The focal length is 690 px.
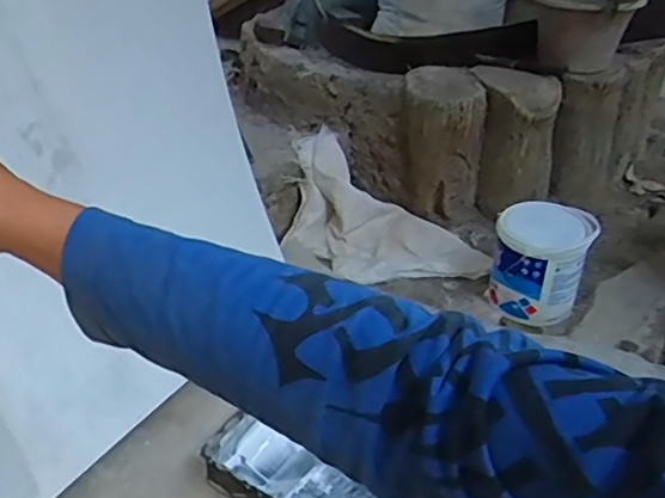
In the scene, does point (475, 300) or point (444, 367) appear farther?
point (475, 300)

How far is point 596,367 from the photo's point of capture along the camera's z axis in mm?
328

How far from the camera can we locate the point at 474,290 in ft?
5.03

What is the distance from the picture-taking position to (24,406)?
0.90 metres

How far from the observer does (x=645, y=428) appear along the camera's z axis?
274 mm

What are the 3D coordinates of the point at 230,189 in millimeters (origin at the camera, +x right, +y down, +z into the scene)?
(-191, -112, 1276)

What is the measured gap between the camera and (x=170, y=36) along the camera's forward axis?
1.13 meters

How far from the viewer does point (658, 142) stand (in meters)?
2.23

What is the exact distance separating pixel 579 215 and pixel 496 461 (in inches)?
47.18

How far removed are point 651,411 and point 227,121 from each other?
106.0 cm

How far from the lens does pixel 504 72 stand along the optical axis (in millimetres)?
1651

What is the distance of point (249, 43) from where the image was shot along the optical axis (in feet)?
6.60

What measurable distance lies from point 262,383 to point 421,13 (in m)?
1.58

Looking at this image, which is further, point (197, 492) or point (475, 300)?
point (475, 300)

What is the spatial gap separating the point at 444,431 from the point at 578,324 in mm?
1153

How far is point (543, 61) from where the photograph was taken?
5.651ft

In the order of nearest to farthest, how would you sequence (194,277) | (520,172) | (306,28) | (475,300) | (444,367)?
(444,367), (194,277), (475,300), (520,172), (306,28)

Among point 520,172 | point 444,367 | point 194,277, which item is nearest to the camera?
point 444,367

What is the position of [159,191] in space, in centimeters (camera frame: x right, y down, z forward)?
(-30.6, -10.1, 120.0)

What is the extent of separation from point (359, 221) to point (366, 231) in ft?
0.10

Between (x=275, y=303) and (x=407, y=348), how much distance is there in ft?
0.23

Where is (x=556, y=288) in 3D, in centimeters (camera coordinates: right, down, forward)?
(44.6, 7.9, 139.5)

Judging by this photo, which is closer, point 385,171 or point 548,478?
point 548,478
